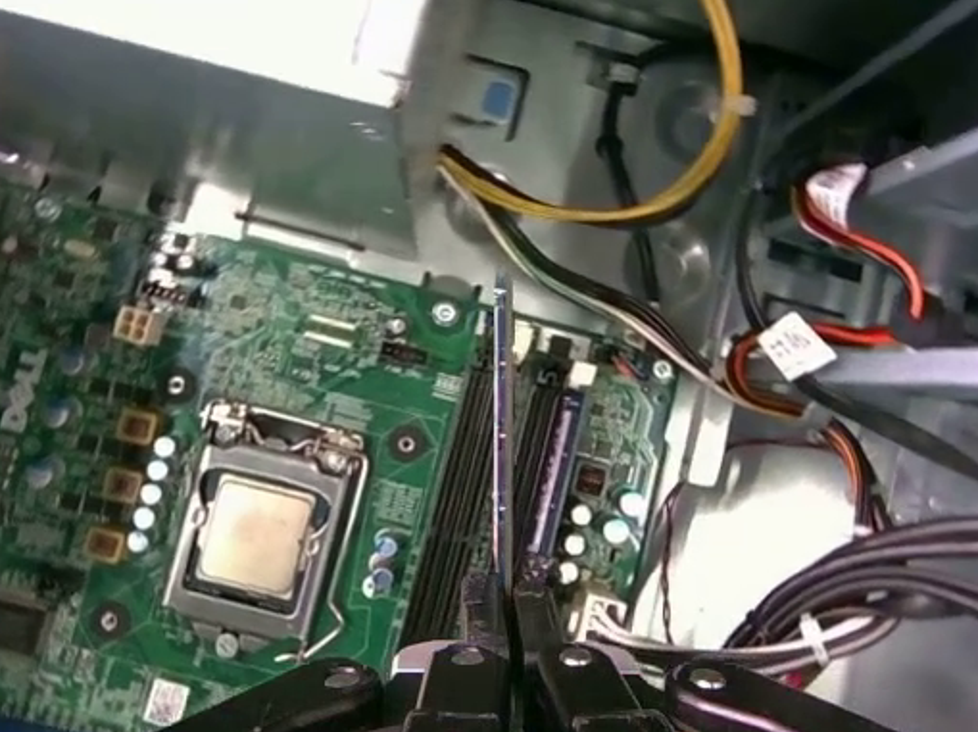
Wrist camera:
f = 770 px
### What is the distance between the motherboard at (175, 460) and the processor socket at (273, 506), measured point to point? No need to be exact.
Straight line: 3 cm.

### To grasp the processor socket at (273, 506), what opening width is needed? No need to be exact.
I'd estimate 5 cm.

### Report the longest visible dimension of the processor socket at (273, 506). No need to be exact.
It's about 7 cm long.

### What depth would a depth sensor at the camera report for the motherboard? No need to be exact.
24 cm, roughly.

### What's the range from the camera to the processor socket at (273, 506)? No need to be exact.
Maybe 23 cm.

